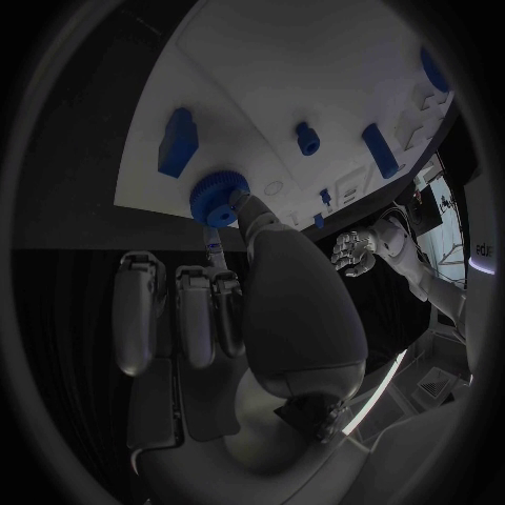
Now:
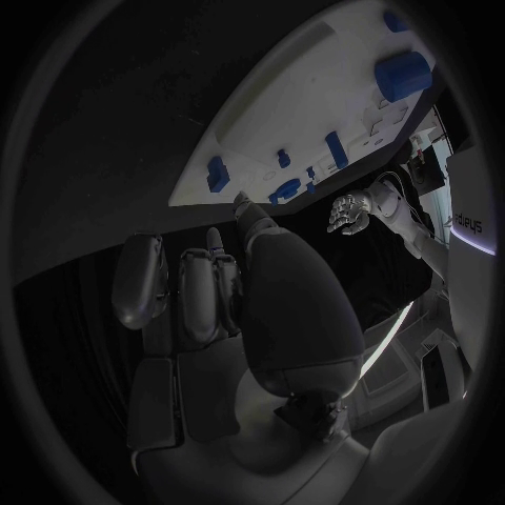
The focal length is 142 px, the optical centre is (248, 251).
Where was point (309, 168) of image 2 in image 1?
[324, 191]
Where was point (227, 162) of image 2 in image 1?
[211, 138]
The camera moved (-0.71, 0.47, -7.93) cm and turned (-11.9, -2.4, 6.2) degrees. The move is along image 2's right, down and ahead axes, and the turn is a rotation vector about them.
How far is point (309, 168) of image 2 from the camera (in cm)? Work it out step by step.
Same point in image 1: (324, 191)
Lens distortion: too large to triangulate
Depth by eye ≈ 26.1 cm
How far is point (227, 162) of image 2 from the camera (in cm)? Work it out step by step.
Same point in image 1: (211, 138)
Lens distortion: too large to triangulate
Depth by eye ≈ 15.4 cm
